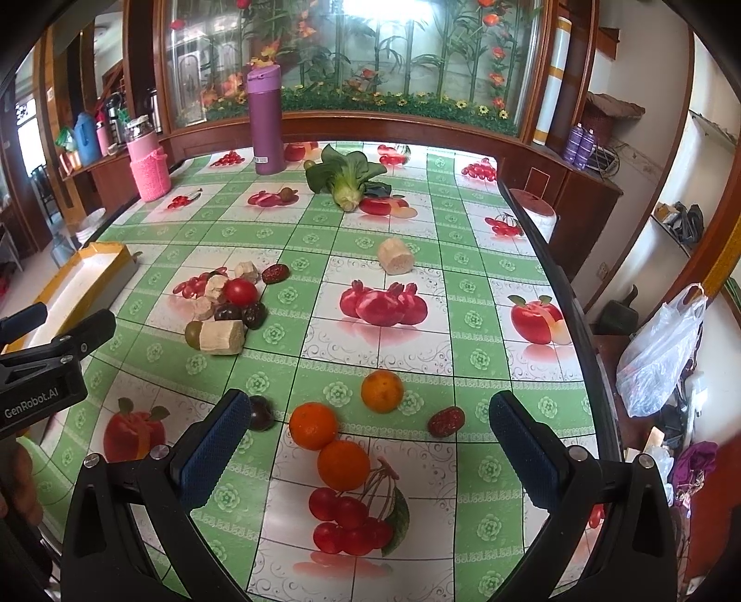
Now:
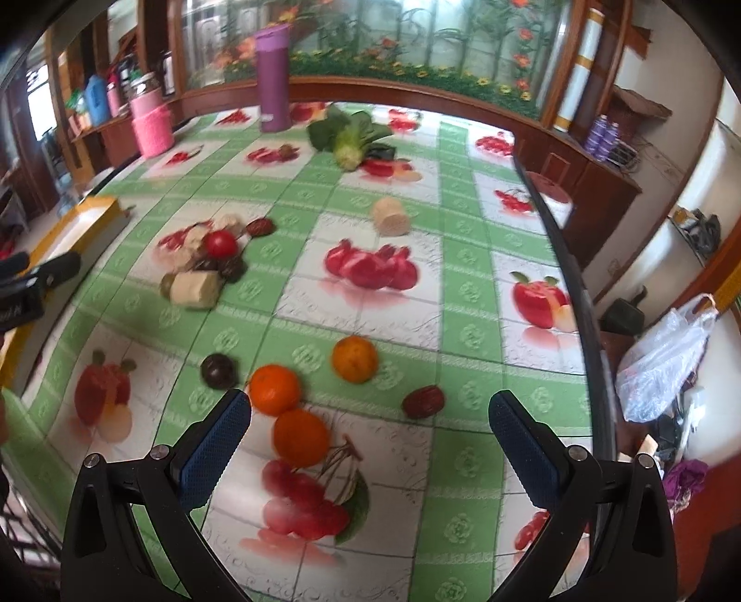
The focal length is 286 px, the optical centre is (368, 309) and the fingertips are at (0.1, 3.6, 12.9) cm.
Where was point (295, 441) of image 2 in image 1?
[337, 469]
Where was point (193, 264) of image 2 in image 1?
[214, 312]
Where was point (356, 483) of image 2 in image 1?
[395, 499]
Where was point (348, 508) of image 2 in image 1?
[391, 522]
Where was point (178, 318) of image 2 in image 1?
[205, 365]
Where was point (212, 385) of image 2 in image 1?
[254, 427]
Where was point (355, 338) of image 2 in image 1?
[381, 372]
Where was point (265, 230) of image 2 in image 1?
[280, 276]
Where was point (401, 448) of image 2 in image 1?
[431, 464]
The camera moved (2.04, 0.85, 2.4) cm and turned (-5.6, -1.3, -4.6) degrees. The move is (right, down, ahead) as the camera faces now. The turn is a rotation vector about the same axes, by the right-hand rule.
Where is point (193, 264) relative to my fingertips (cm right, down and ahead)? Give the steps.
Same point in image 1: (214, 312)
Lens distortion: too large to triangulate
Estimated depth ~ 22.2 cm
Right of the camera ~ -15.9 cm
Down from the camera ~ -4.0 cm
Offset = (right, down, depth) - fingertips = (-15.9, -4.0, 22.2) - (0.1, 3.6, 12.9) = (-16.0, -7.6, 9.3) cm
If I closed now, would that point be between the fingertips? no
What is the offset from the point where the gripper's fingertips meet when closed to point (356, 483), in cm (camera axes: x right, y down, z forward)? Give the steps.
Same point in image 1: (395, 499)
Lens distortion: too large to triangulate
Estimated depth ~ 15.5 cm
Right of the camera ~ -0.7 cm
Down from the camera ~ 11.0 cm
Offset = (right, down, depth) - fingertips = (-0.7, 11.0, 15.5) - (0.1, 3.6, 12.9) = (-0.8, 7.4, 2.6) cm
If I closed now, would that point be between the fingertips? no
